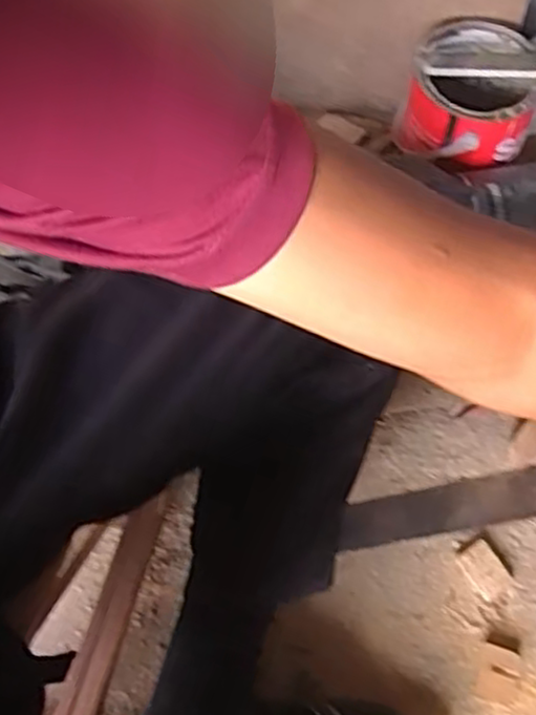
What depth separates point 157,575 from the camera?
2.574ft

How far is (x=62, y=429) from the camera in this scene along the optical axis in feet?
1.650

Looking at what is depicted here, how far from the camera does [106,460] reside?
1.667 ft

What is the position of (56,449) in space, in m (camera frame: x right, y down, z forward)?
(-0.140, 0.062, 0.496)

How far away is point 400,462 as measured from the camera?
799 mm

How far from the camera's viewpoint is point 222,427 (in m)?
0.549

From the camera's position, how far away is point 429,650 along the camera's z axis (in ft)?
2.335

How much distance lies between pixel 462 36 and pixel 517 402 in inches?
28.10

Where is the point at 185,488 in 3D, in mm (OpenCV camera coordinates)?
(-92, 148, 828)

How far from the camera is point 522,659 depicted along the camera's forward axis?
70.3 cm

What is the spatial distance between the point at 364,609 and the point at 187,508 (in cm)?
22.2

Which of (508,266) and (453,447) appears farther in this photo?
(453,447)

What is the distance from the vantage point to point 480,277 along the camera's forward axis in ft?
0.880

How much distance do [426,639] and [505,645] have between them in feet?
0.262

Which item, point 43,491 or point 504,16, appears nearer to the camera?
point 43,491

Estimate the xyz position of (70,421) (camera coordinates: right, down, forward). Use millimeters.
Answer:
(-133, 44, 507)

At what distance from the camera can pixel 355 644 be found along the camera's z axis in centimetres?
72.1

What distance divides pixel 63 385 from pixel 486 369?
12.57 inches

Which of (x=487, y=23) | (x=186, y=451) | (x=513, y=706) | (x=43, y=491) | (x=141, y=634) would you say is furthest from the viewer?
(x=487, y=23)

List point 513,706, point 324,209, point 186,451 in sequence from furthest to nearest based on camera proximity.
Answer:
point 513,706 → point 186,451 → point 324,209

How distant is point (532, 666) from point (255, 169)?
648 mm

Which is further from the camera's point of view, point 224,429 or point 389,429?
point 389,429
